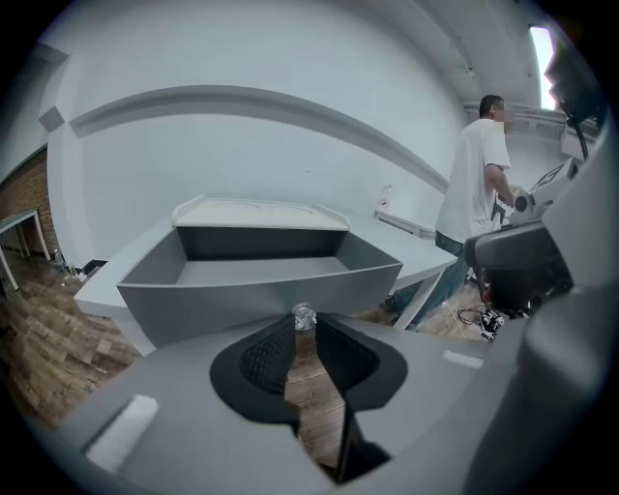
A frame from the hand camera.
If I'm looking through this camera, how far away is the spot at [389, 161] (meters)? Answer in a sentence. The spot at [389, 161] appears at a camera distance of 1.241 m.
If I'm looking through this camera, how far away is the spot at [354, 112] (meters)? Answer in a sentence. Measured from the camera, the spot at [354, 112] is 0.840 m away.
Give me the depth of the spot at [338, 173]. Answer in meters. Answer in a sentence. From the lens, the spot at [338, 173] is about 1.150 m away.
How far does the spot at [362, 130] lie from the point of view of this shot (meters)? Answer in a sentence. The spot at [362, 130] lies at roughly 0.998 m from the camera.
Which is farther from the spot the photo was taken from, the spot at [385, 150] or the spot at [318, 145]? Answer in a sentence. Of the spot at [385, 150] and the spot at [318, 145], the one sitting further away is the spot at [385, 150].
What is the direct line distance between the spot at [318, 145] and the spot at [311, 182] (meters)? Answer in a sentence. The straight-line distance between the spot at [318, 145] and the spot at [311, 182] is 0.295 m.
